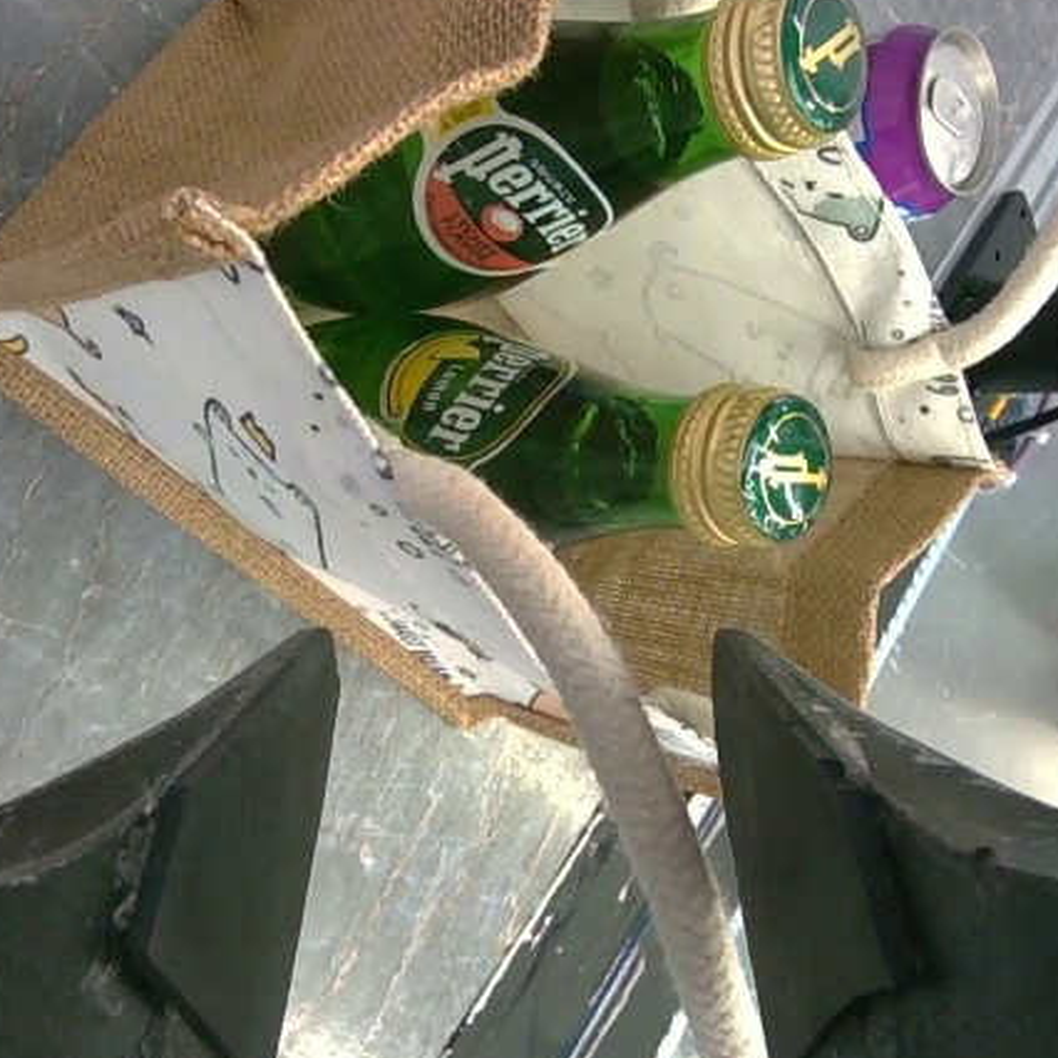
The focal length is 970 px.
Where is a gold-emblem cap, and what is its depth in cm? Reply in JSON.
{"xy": [753, 455], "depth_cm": 15.4}
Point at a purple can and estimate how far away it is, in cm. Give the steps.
Pixel: (925, 132)
Opposite edges: (925, 28), (925, 214)
Size in the image = 214 - 28 = 186 px
Actual size ≈ 5.9 cm
Depth = focal length × actual size / size in the image = 970 × 5.9 / 186 = 30.8 cm
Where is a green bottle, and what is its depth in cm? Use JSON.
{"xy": [632, 108], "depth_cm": 17.8}
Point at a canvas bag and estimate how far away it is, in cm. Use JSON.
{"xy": [130, 259], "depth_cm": 14.0}
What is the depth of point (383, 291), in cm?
23.4
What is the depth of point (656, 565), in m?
0.297
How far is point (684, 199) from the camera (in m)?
0.268
